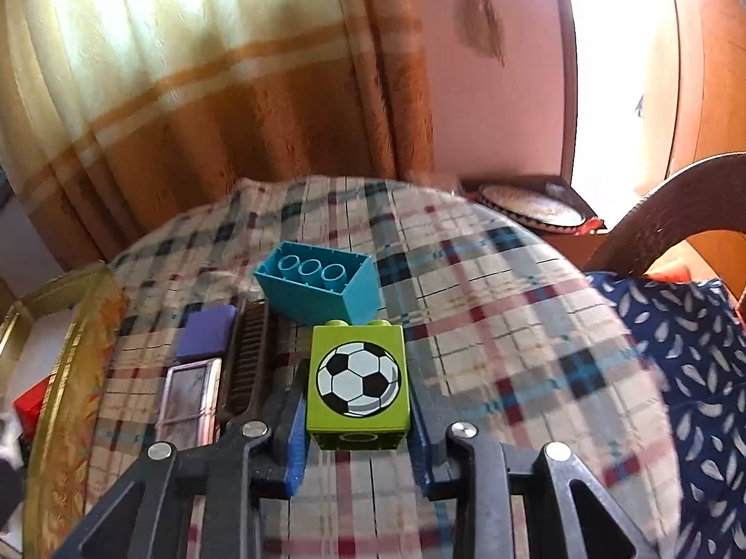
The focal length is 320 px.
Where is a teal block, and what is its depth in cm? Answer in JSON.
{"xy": [318, 288], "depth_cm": 16.0}
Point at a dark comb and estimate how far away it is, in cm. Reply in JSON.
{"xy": [248, 354], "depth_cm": 17.4}
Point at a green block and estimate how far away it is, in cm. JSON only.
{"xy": [358, 385], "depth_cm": 9.6}
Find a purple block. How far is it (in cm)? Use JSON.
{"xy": [206, 332], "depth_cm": 18.9}
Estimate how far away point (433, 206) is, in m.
0.249
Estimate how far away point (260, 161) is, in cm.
55.2
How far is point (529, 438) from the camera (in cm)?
11.4
